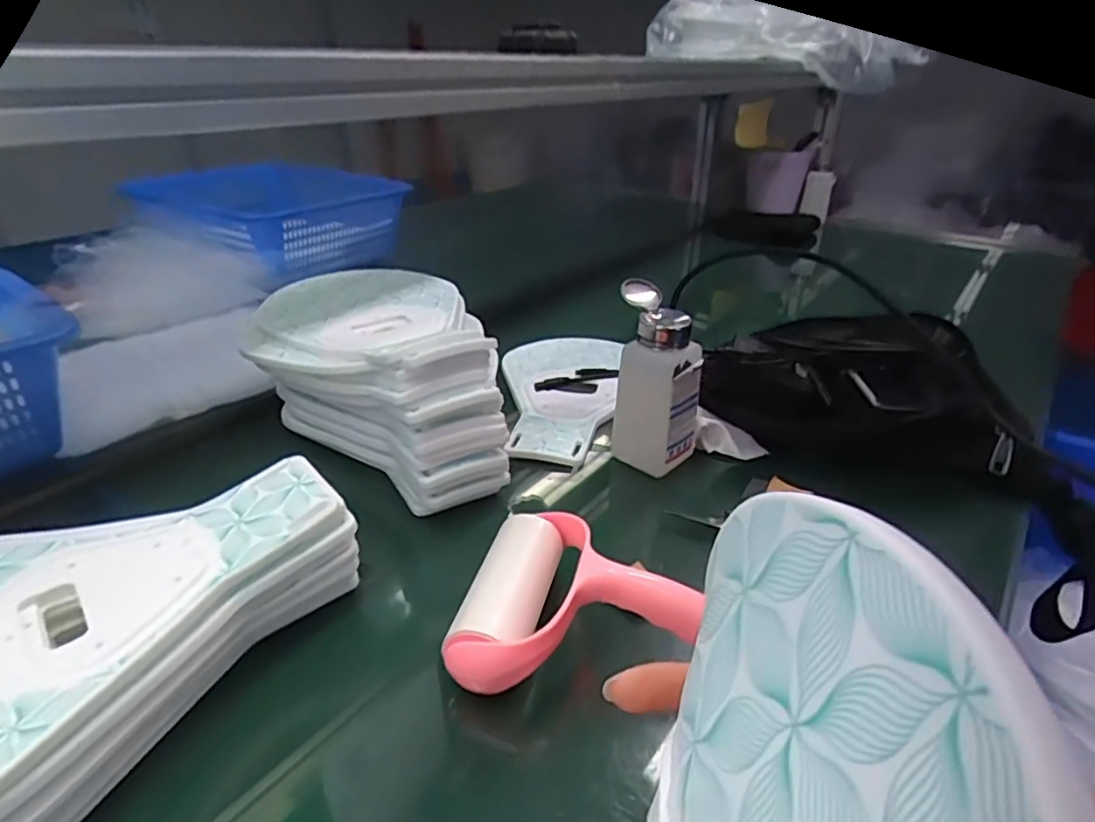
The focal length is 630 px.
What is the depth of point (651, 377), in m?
0.475
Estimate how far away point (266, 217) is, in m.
0.903
